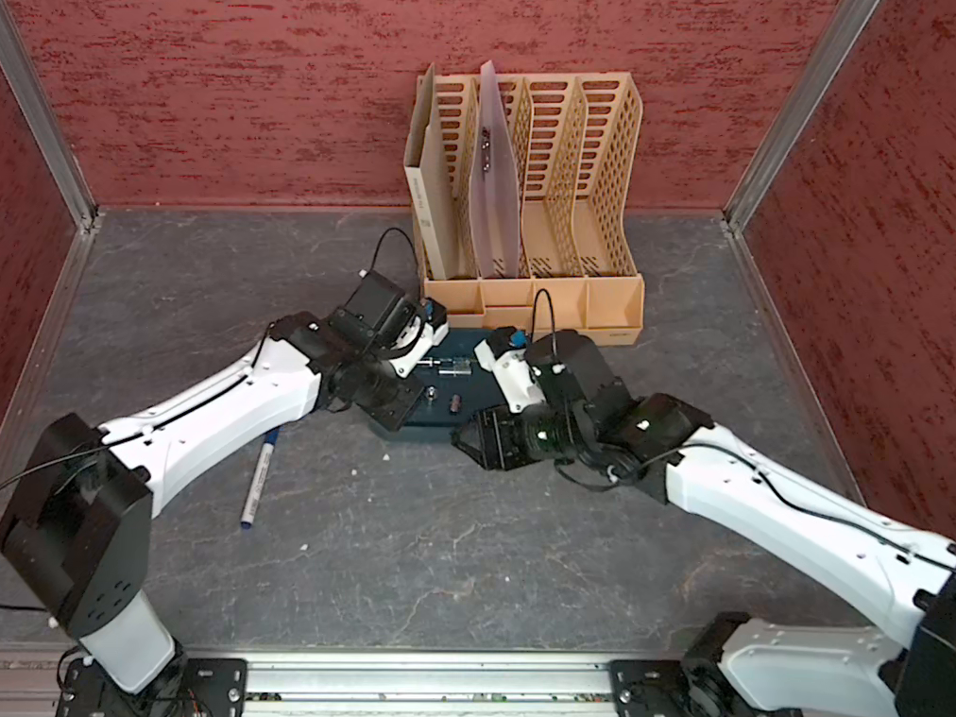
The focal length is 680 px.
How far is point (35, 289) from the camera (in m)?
1.113
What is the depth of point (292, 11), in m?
0.967
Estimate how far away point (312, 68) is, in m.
1.039
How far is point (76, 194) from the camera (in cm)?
121.7
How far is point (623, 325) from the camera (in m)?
1.064
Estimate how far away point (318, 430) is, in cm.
96.1
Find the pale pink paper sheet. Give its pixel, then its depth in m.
(493, 177), 1.171 m
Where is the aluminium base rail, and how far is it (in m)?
(286, 695), 0.764 m
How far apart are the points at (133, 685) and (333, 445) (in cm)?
39.6
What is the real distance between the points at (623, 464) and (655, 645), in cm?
37.0
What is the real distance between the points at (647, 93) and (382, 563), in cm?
79.9
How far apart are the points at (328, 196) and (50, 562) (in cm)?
87.1
